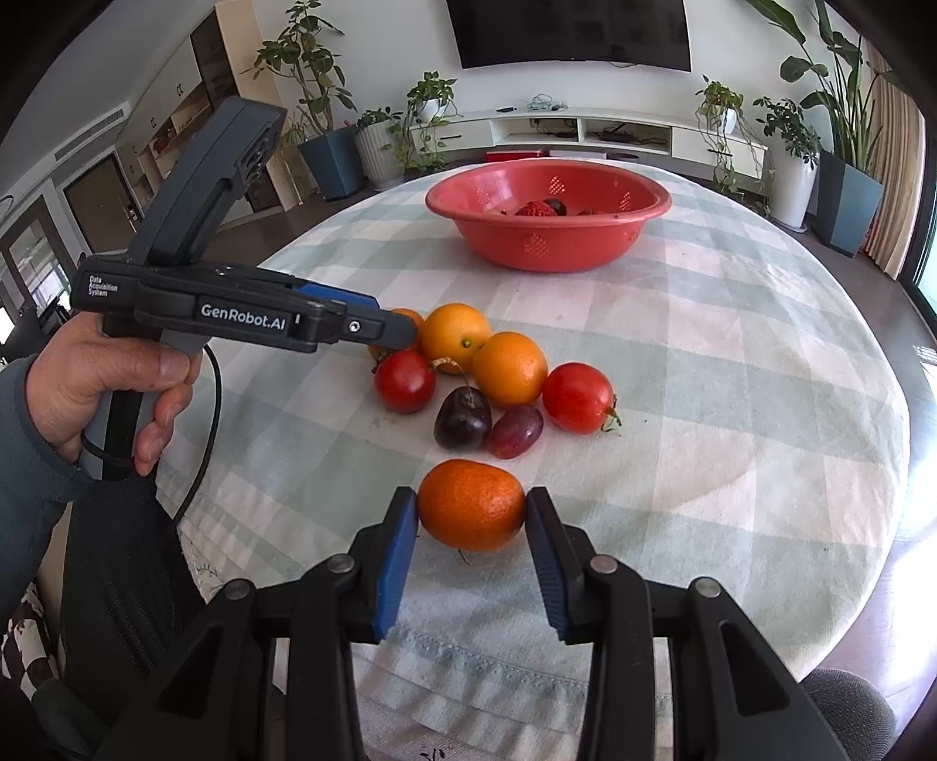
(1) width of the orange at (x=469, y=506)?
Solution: roughly 1.4 inches
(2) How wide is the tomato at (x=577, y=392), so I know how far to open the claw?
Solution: roughly 1.2 inches
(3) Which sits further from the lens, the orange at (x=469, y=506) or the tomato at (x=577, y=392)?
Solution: the tomato
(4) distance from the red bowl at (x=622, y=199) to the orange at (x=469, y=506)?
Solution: roughly 12.1 inches
